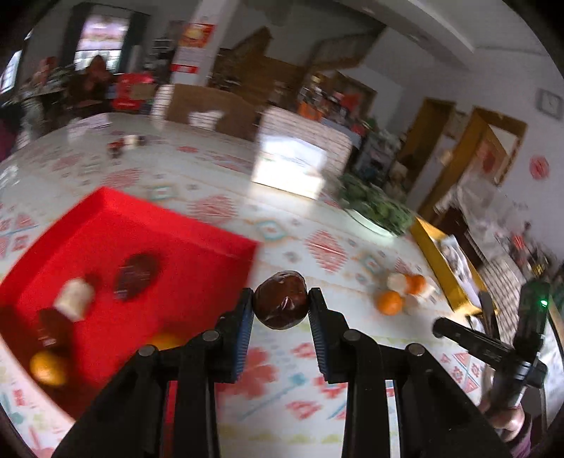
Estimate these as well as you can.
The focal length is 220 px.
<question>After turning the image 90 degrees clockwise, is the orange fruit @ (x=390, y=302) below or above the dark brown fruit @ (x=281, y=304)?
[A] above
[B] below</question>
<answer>B</answer>
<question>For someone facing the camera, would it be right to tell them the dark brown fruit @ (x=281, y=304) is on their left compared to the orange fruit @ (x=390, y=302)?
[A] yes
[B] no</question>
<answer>B</answer>
